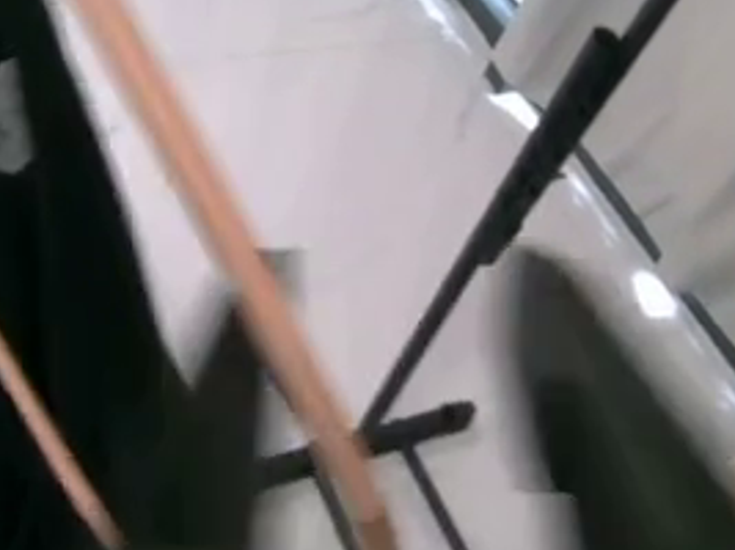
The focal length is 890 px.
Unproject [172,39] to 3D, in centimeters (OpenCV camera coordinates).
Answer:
(-37.3, -44.8, 168.5)

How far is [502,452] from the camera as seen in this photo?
4.496 feet

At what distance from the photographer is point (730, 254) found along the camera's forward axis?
1.59 m

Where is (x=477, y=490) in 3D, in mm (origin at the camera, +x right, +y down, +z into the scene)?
(162, 321, 1324)

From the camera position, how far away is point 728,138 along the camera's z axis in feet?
5.10

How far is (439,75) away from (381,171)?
0.33 meters

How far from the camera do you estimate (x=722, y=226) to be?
158.1 centimetres

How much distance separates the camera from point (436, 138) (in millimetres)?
1747

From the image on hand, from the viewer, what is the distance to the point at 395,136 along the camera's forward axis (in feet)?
5.63

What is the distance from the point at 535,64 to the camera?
182.2cm

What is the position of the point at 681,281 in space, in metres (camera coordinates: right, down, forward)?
(0.572, 0.013, 1.653)

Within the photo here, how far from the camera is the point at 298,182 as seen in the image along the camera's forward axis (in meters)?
1.57

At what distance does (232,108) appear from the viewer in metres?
1.63

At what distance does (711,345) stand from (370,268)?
64.6cm
